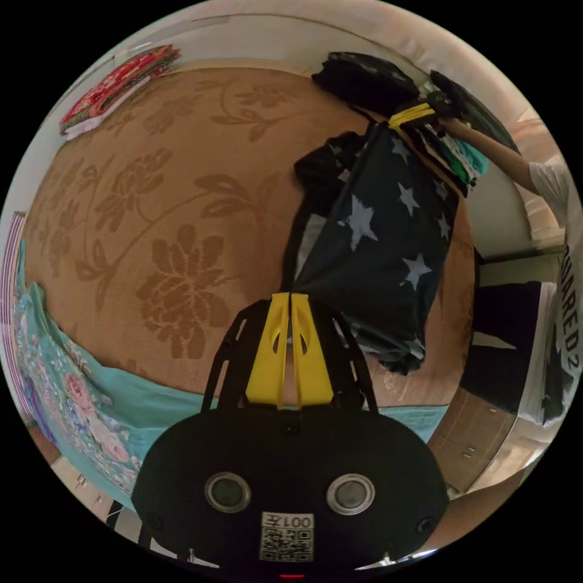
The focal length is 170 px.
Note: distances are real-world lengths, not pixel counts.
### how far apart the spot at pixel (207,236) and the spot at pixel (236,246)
About 4.7 cm

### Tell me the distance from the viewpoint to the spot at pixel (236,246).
About 23.1 cm

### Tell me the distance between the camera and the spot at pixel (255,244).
About 23.7 cm

